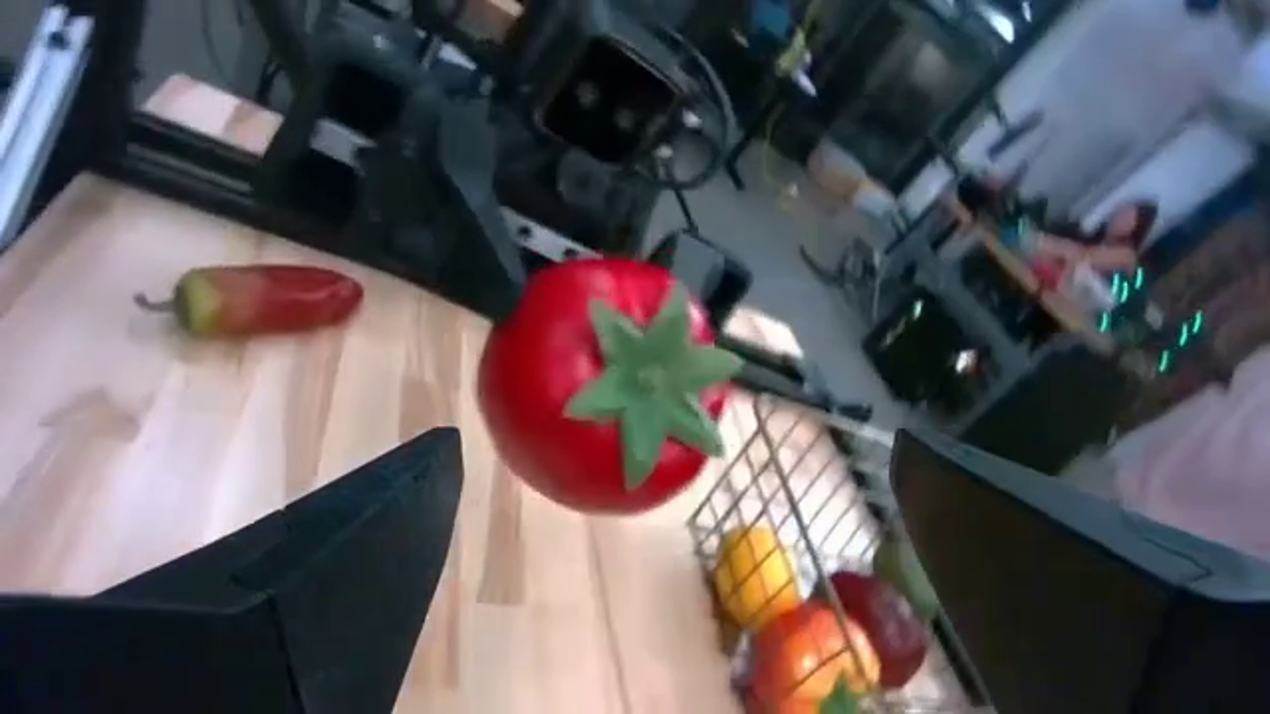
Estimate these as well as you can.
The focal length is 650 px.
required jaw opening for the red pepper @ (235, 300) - 4.3 centimetres.
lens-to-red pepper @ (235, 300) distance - 39.3 centimetres.
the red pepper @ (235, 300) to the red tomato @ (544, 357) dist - 32.7 centimetres.
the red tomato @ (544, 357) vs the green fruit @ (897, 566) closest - The red tomato.
